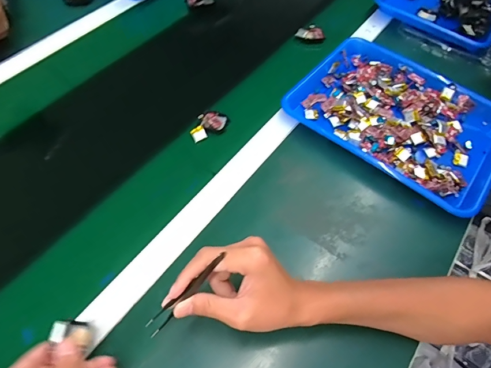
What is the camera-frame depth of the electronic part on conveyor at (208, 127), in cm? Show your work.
Opposite edges: (189, 134), (228, 118)
Physical span parallel to the image plane ~ 6.6 cm
Span in pixels = sqrt((228 - 189)**2 + (134 - 118)**2) = 42 px
Focal length ~ 350 px
Distance = focal length * physical span / span in pixels = 350 * 6.6 / 42 = 55.0 cm
